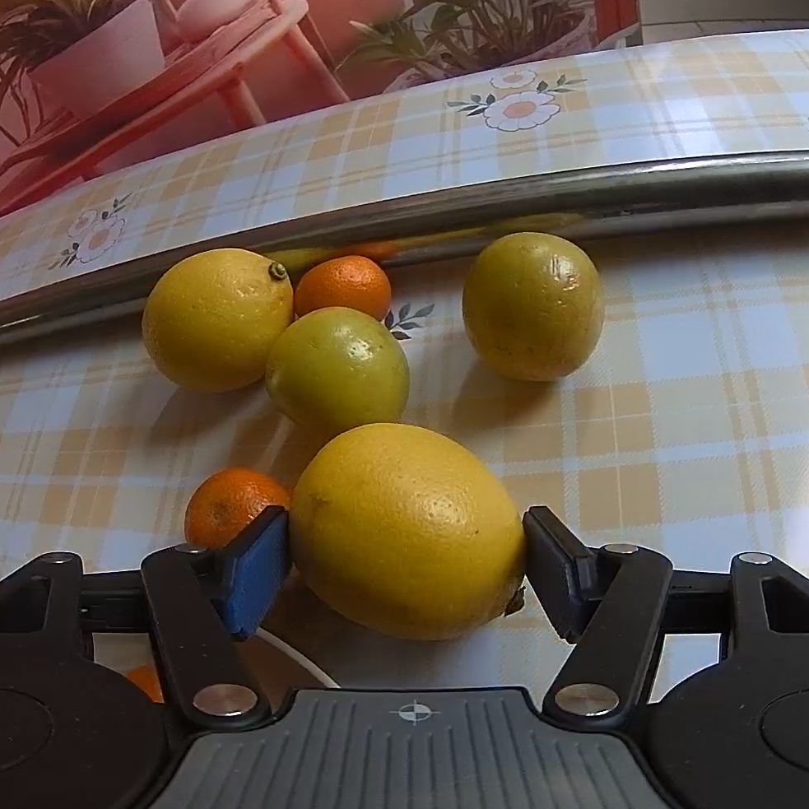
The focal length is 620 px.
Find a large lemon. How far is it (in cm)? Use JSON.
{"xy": [405, 534], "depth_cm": 11.9}
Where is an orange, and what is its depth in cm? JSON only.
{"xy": [351, 281], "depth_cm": 21.6}
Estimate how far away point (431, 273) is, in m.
0.245
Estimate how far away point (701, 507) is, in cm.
16.5
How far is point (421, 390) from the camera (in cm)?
21.8
